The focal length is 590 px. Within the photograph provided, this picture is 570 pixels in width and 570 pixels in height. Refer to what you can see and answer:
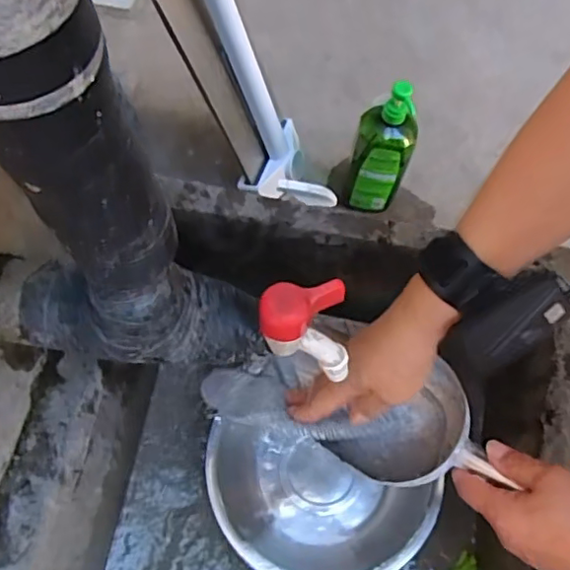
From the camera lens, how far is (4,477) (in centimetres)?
46.2

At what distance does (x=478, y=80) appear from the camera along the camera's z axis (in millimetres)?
1328

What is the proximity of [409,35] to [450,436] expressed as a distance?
3.555 feet

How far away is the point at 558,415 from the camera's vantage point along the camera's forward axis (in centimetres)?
51.9

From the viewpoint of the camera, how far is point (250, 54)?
2.952 feet

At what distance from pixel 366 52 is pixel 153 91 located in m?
0.474

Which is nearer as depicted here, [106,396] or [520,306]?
[520,306]

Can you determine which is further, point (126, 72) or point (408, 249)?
point (126, 72)

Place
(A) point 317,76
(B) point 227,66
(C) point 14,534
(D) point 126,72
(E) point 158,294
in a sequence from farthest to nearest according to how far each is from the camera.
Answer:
(A) point 317,76 → (D) point 126,72 → (B) point 227,66 → (C) point 14,534 → (E) point 158,294

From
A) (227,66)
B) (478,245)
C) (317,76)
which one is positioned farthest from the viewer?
(317,76)

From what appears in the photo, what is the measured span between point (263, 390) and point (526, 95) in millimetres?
1129

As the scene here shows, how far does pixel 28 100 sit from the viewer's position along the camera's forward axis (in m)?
0.174

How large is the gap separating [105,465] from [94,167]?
0.434m

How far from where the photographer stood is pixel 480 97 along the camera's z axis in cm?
132.3

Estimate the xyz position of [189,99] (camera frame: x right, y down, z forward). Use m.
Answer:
(-0.190, -0.371, 1.178)

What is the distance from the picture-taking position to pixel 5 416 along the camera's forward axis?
44.2cm

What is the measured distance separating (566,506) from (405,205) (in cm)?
80.5

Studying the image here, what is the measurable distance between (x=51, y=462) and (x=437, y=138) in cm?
92.6

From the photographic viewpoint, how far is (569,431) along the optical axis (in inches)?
19.93

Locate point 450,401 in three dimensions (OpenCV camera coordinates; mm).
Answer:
(136, 96, 487)

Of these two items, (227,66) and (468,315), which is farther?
(227,66)

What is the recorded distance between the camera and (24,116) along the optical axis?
178 millimetres

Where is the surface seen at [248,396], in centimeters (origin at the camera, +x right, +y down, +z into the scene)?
(-3.2, 9.7, 51.3)
